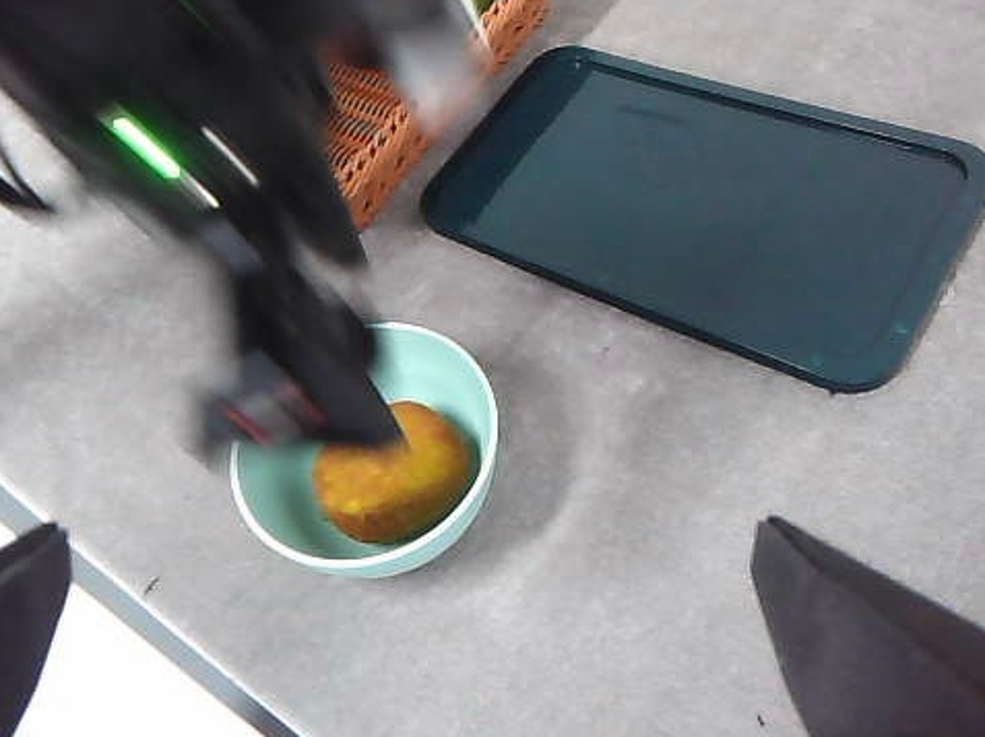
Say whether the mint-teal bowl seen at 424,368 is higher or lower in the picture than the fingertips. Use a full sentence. The mint-teal bowl seen at 424,368 is higher in the picture.
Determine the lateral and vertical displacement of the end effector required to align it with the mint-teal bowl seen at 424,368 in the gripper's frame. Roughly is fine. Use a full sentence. The alignment correction needed for the mint-teal bowl seen at 424,368 in the gripper's own frame is 1 centimeter to the right and 11 centimeters down.
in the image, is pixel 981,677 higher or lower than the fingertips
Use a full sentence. Pixel 981,677 is lower in the image.
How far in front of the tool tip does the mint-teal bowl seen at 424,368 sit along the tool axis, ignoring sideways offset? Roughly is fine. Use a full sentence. The mint-teal bowl seen at 424,368 lies ahead of the gripper tips, along the gripper axis, by 30 centimeters.
